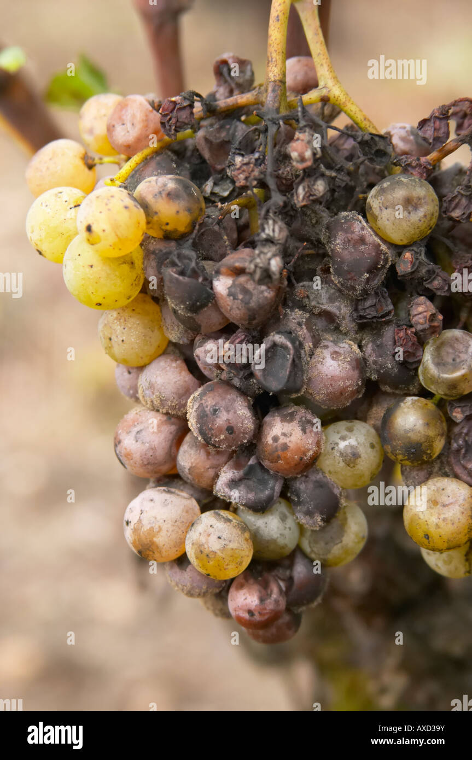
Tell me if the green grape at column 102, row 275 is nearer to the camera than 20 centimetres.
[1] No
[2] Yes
2

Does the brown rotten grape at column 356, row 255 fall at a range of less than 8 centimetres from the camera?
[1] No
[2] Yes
1

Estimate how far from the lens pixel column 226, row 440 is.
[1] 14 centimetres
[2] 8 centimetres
1

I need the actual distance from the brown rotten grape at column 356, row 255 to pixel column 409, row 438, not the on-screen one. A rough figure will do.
3 centimetres.

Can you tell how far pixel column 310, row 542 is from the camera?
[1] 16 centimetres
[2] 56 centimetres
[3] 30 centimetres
1

